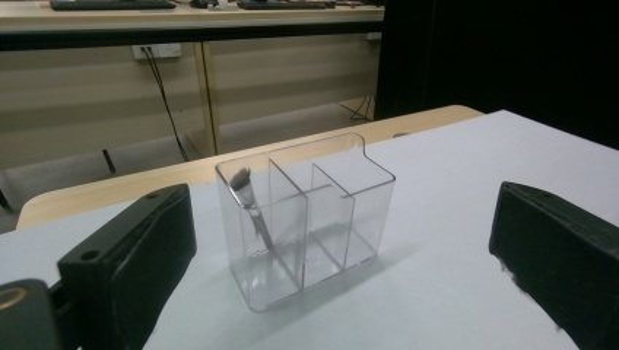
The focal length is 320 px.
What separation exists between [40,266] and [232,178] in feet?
0.769

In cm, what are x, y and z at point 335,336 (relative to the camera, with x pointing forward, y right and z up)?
(22.8, 1.8, -11.7)

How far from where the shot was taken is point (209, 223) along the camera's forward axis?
321 mm

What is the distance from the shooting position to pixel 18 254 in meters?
0.278

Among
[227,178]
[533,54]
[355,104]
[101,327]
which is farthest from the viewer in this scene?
[355,104]

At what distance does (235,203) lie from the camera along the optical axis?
0.199 metres

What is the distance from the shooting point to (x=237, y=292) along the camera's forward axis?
10.04 inches

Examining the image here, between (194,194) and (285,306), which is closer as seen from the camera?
(285,306)

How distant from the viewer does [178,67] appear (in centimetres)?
130.5

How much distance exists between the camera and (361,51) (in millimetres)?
1801

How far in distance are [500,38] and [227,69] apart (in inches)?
43.37

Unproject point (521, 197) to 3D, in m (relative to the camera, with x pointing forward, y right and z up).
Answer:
(0.080, 0.054, -0.006)

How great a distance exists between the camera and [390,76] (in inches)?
57.31

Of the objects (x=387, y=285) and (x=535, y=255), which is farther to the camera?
(x=387, y=285)

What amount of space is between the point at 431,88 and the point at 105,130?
1432 mm

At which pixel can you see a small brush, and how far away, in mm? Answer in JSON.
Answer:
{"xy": [251, 209], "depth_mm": 185}

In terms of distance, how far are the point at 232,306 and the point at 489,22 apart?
134.0cm

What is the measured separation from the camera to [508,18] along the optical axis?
1.090 metres

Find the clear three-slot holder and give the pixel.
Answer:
(305, 219)
